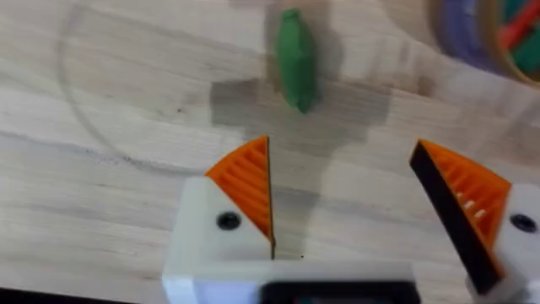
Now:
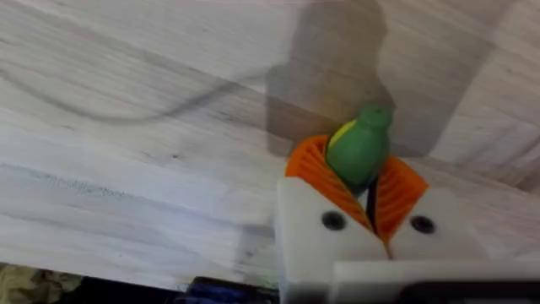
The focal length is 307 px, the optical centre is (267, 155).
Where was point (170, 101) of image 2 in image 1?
[174, 64]
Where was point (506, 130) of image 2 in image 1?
[383, 45]
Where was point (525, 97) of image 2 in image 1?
[381, 20]
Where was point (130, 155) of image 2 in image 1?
[148, 116]
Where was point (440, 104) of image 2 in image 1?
[335, 34]
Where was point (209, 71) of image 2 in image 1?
[196, 37]
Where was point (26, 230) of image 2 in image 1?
[58, 222]
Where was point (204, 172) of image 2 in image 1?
[201, 121]
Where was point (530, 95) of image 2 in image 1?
[383, 19]
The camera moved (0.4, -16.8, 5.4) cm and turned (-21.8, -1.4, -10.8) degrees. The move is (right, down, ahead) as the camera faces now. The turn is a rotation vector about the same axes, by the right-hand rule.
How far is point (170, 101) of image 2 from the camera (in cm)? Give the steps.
In image 1: (174, 64)
Lens distortion: small
Corrected for the turn = (174, 64) rotated by (21.8, 1.4, 10.8) degrees = (197, -106)
Disparity in y = -106 − 101 = -207 px
Pixels from centre = -106 − 155 = -261 px
Depth = (focal length × move down − pixels from centre × move ahead) / disparity = (307 × (-16.8) − (-261) × 5.4) / (-207) = (-5157.6 − (-1409.4)) / (-207) = -3748.2 / (-207) = 18.1 cm
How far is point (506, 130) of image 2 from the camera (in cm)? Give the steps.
In image 1: (383, 45)
Lens distortion: small
Corrected for the turn = (383, 45) rotated by (21.8, 1.4, 10.8) degrees = (457, -84)
Disparity in y = -84 − 130 = -214 px
Pixels from centre = -84 − 155 = -239 px
Depth = (focal length × move down − pixels from centre × move ahead) / disparity = (307 × (-16.8) − (-239) × 5.4) / (-214) = (-5157.6 − (-1290.6)) / (-214) = -3867 / (-214) = 18.1 cm
